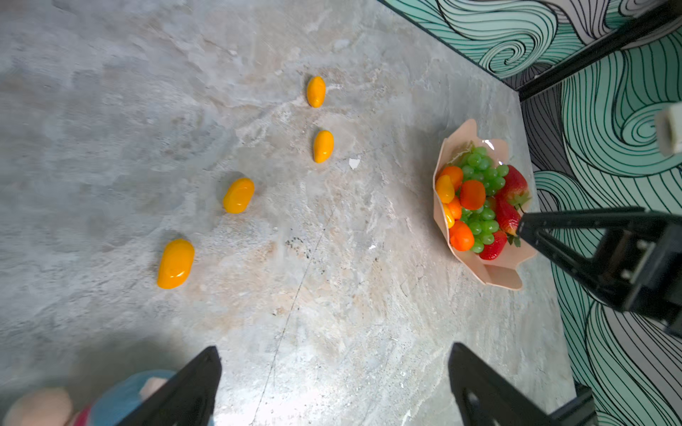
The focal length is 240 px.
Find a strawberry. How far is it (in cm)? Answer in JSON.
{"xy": [491, 252], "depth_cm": 37.3}
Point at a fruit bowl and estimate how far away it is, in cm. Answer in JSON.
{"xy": [496, 272], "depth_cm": 36.4}
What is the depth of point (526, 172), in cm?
58.2
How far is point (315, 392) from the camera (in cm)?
25.3
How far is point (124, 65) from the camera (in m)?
0.224
